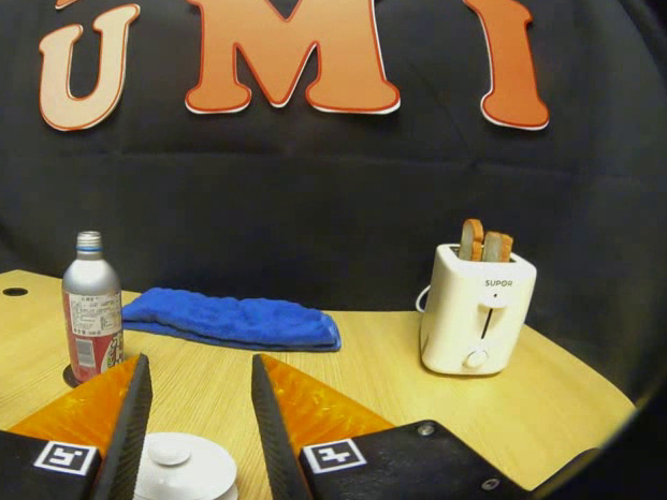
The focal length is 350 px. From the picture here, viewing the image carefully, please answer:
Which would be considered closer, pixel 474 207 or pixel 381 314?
pixel 474 207

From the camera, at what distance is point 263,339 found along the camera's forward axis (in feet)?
1.548

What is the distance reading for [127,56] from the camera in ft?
1.665

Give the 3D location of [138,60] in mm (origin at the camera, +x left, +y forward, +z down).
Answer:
(361, 509, -438)

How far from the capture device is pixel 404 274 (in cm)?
62.0

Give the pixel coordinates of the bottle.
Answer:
(92, 321)

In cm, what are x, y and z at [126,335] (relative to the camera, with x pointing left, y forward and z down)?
(30.0, 44.2, 16.0)

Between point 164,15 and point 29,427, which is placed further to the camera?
point 164,15

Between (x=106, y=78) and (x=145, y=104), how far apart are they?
13.7 centimetres

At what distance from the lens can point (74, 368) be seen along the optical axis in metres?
0.279

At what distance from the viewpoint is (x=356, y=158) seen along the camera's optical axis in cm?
55.0

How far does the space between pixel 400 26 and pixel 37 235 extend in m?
0.927

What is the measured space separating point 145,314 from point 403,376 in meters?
0.395

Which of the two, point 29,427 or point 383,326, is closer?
point 29,427

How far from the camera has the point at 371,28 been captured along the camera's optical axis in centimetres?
47.9

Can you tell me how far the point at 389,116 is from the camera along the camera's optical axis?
1.717ft

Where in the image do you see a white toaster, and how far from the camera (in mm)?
(476, 311), 382 mm

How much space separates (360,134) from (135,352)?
20.03 inches

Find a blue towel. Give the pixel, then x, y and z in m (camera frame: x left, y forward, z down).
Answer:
[231, 319], at (0.151, 0.508, 0.124)

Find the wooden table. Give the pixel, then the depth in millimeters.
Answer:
[364, 394], 387 millimeters

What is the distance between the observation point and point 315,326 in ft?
1.675
